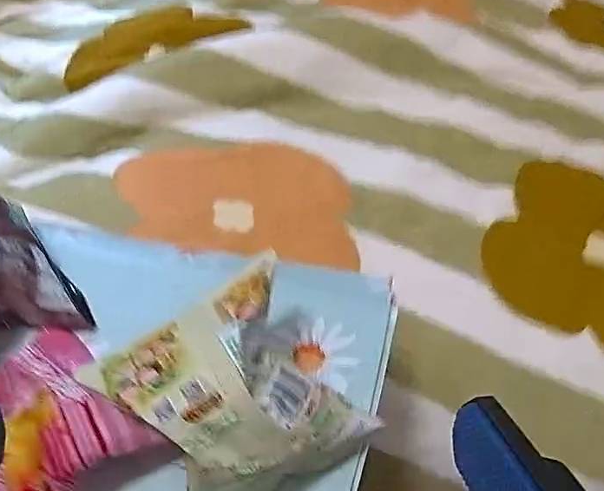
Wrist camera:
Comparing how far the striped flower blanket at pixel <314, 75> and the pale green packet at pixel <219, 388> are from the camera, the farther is the striped flower blanket.
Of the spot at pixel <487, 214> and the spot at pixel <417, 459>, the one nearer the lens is the spot at pixel <417, 459>.
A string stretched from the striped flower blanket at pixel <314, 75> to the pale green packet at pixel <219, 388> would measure 56.7 centimetres.
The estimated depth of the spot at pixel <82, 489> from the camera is 25.4 centimetres.
